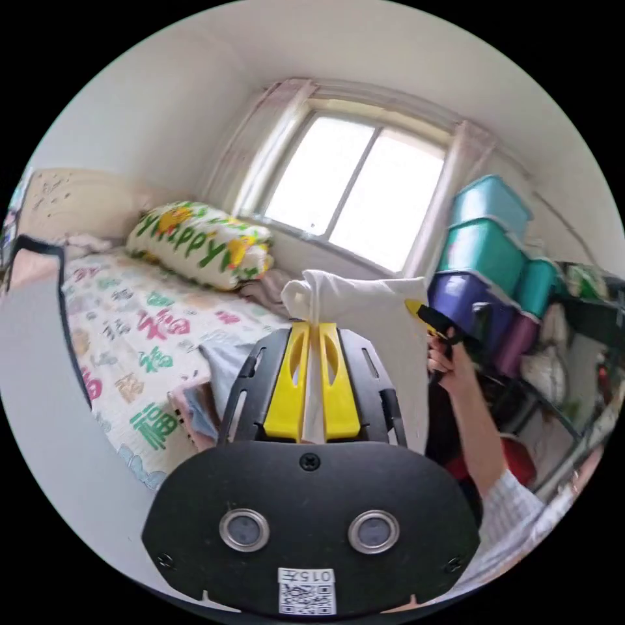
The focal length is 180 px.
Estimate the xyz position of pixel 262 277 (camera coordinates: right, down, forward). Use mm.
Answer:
(-338, -262, 1142)

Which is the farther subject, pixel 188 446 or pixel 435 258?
pixel 435 258

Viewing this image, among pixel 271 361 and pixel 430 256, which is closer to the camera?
pixel 271 361

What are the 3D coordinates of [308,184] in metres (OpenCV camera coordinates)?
(-0.060, -1.234, 1.427)

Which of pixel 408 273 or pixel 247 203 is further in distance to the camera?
pixel 247 203

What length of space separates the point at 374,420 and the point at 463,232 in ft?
3.52

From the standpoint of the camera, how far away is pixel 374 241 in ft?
4.62

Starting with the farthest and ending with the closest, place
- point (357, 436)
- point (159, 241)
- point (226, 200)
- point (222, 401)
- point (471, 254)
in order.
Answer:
point (226, 200)
point (159, 241)
point (471, 254)
point (222, 401)
point (357, 436)

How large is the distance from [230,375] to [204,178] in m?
2.05

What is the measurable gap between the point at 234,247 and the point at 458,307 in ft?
3.83

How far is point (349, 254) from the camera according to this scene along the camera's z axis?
131.7 centimetres

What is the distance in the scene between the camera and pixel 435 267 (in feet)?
2.91

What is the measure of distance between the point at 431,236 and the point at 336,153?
122.9cm

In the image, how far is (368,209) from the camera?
1.35 meters

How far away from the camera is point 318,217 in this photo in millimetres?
1472

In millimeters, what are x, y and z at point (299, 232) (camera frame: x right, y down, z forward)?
(-125, -686, 1375)

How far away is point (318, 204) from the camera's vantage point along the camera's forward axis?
145.2 centimetres

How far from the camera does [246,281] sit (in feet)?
3.68

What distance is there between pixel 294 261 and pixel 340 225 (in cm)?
51.7

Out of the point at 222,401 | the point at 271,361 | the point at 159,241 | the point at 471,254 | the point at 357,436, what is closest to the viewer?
the point at 357,436

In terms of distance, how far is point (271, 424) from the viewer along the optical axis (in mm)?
62

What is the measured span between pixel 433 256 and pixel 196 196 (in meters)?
2.11

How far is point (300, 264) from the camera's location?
1.38 meters
